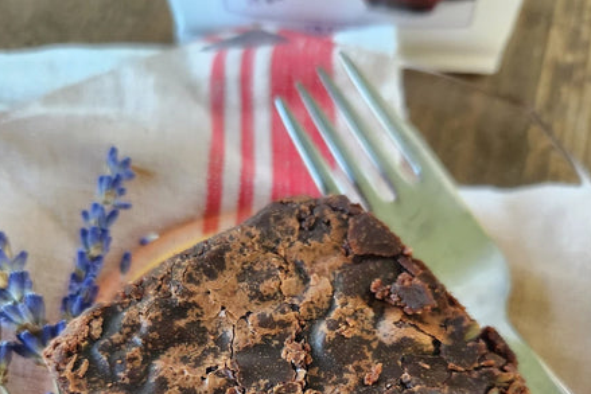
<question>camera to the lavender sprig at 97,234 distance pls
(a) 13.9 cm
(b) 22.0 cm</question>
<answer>(b)</answer>
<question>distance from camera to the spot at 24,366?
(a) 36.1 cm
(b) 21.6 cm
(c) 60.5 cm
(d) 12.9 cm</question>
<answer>(b)</answer>
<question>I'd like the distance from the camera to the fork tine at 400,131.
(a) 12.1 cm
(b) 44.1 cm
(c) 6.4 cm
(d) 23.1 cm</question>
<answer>(d)</answer>
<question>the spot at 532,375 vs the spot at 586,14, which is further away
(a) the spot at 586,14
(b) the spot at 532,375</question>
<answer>(a)</answer>
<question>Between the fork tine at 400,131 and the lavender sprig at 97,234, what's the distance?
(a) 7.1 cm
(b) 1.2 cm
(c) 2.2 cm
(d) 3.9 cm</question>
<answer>(a)</answer>
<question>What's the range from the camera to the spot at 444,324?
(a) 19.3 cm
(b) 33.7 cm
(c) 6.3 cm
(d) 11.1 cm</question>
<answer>(a)</answer>
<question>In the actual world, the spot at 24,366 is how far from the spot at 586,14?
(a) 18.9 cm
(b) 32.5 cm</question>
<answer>(a)</answer>
